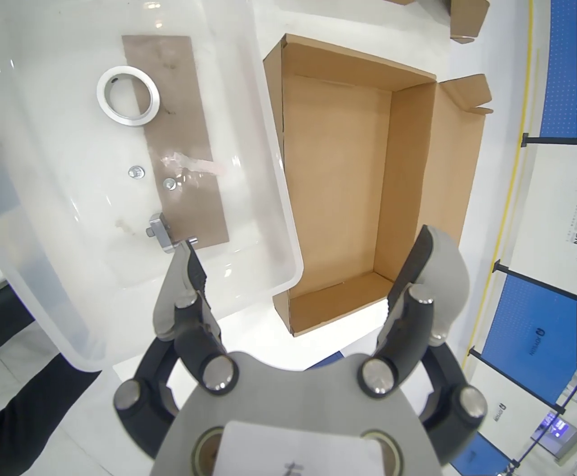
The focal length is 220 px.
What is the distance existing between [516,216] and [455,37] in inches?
116.74

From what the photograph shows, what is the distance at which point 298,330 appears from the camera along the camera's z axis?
281 mm

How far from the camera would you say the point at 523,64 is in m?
1.778

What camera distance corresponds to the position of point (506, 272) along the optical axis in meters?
2.544

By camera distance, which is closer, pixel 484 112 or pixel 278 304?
pixel 278 304

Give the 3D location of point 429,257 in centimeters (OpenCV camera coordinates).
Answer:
(5.4, 1.2, 8.9)

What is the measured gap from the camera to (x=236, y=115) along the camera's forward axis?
0.235 meters

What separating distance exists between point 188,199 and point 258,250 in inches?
4.38

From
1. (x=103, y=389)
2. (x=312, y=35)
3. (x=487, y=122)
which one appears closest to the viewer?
(x=312, y=35)

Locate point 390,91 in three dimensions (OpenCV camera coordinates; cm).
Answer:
(13.8, -20.5, 32.1)

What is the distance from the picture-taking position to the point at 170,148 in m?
0.215

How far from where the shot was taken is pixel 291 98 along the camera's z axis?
0.833ft

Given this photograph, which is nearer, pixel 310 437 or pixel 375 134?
pixel 310 437

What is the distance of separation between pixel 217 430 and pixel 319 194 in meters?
0.289

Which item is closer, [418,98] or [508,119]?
[418,98]

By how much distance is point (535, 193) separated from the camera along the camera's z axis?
2204 mm

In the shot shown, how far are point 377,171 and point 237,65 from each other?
250 millimetres

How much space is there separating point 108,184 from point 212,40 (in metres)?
0.175

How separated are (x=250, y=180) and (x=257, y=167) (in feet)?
0.059

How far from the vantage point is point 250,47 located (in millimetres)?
152

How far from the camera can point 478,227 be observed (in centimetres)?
218.2

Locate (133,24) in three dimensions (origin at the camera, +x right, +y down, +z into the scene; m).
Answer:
(-0.149, -0.182, 0.171)

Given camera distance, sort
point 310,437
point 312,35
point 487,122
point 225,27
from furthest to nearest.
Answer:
point 487,122 > point 312,35 > point 225,27 > point 310,437
